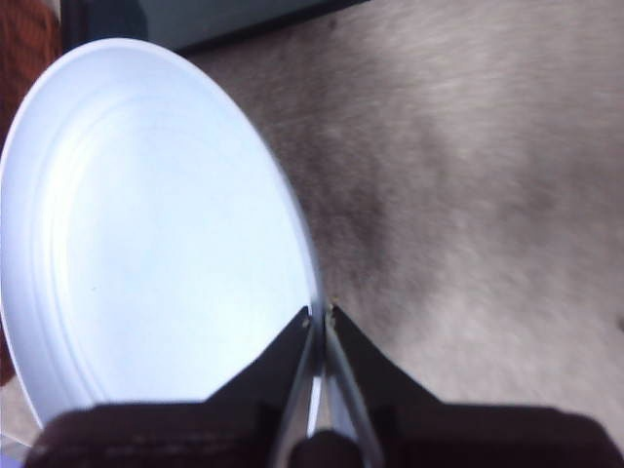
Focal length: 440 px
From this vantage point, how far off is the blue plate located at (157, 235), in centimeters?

~19.3 centimeters

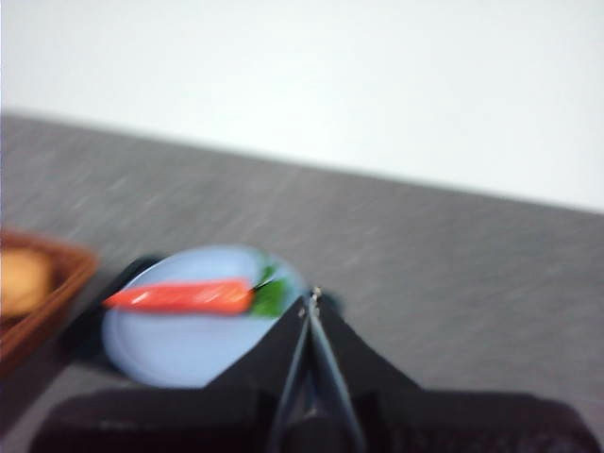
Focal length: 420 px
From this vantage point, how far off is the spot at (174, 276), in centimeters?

~49.3 centimeters

